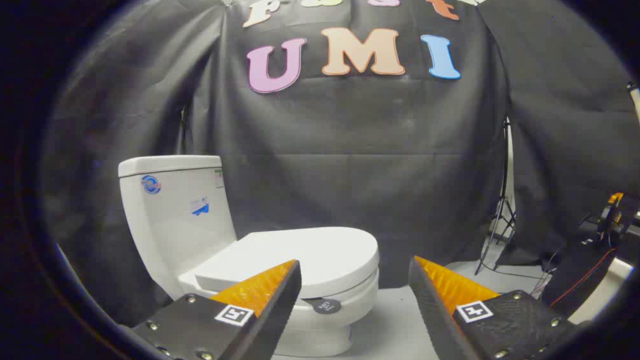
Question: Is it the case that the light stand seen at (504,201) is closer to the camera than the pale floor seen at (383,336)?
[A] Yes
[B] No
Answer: [B]

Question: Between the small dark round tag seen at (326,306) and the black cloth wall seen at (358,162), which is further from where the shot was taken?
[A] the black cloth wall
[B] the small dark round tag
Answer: [A]

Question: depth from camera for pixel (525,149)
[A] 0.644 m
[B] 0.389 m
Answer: [A]

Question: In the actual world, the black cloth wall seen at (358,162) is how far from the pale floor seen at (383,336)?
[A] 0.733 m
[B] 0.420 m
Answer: [A]

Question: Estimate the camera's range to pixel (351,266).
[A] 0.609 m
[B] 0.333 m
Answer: [B]

